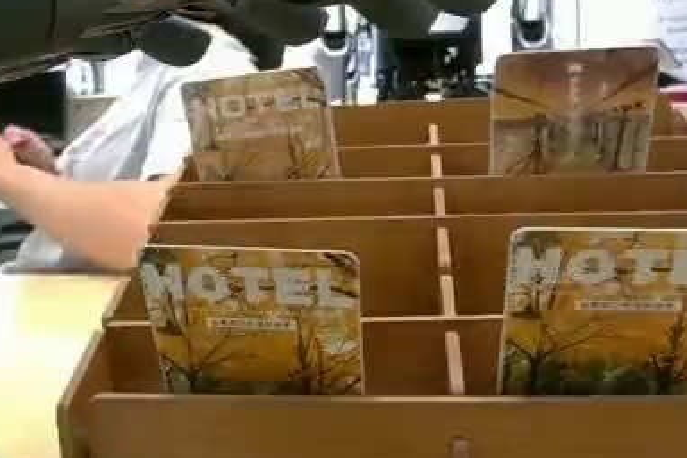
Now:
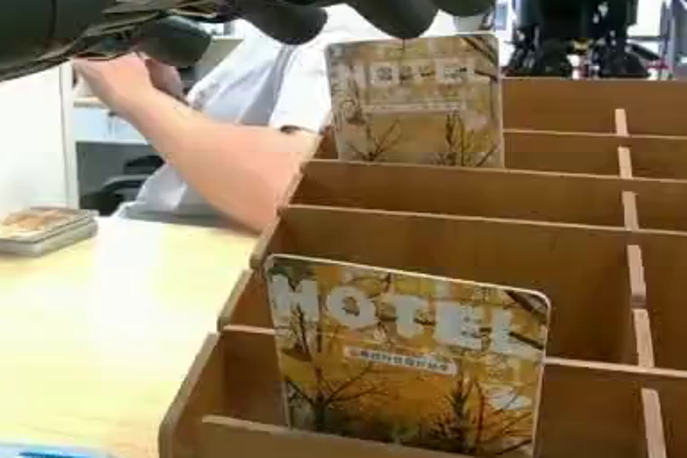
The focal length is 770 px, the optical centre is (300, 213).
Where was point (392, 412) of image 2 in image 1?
[252, 371]
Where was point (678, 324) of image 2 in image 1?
[476, 285]
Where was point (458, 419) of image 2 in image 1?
[304, 368]
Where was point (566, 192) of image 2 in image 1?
[390, 193]
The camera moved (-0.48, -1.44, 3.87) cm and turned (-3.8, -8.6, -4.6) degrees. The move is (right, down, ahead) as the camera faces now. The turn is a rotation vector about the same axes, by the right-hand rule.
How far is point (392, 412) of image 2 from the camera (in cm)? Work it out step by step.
Match in image 1: (252, 371)
Lens distortion: small
Without the rotation = (252, 371) rotated by (3.8, 8.6, 4.6) degrees = (357, 319)
Disparity in y = 319 - 412 = -93 px
Pixels from centre = 319 - 213 = 106 px
Depth = (focal length * move down - pixels from centre * move ahead) / disparity = (770 * (-1.44) - 106 * 3.87) / (-93) = (-1108.8 - 410.22) / (-93) = -1519.02 / (-93) = 16.3 cm
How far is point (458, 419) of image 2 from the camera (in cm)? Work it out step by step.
Match in image 1: (304, 368)
Lens distortion: small
Without the rotation = (304, 368) rotated by (3.8, 8.6, 4.6) degrees = (409, 321)
Disparity in y = 321 - 419 = -98 px
Pixels from centre = 321 - 213 = 108 px
Depth = (focal length * move down - pixels from centre * move ahead) / disparity = (770 * (-1.44) - 108 * 3.87) / (-98) = (-1108.8 - 417.96) / (-98) = -1526.76 / (-98) = 15.6 cm
